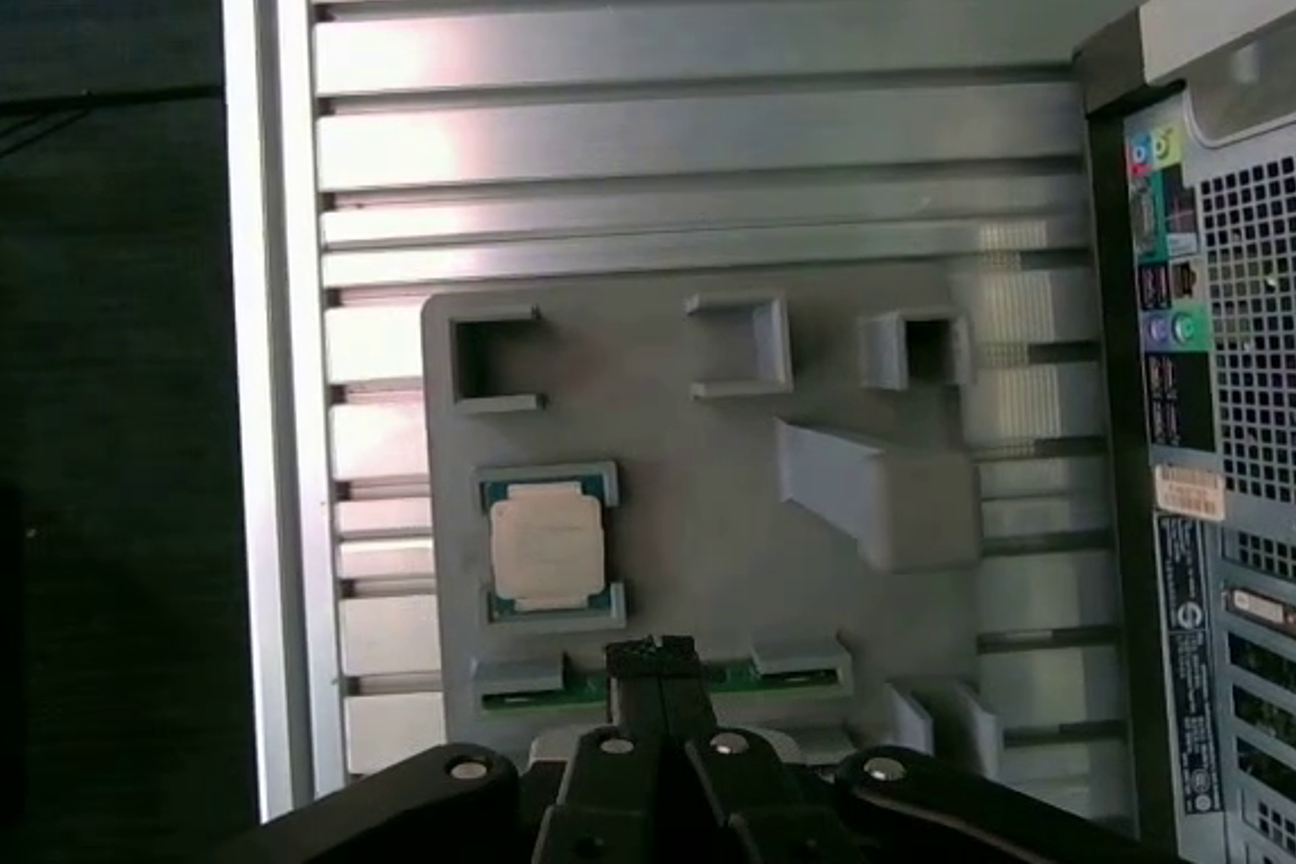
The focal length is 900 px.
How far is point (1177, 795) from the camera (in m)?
0.36
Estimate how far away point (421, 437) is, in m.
0.37
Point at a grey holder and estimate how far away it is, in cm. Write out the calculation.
Location: (903, 500)
Edge pixels: (865, 559), (886, 443)
Apparent size = √((886 - 865)² + (559 - 443)²) = 118 px
Physical size ≈ 3.1 cm
Distance from the camera = focal length × physical size / apparent size = 900 × 3.1 / 118 = 23.6 cm
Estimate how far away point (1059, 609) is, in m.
0.37
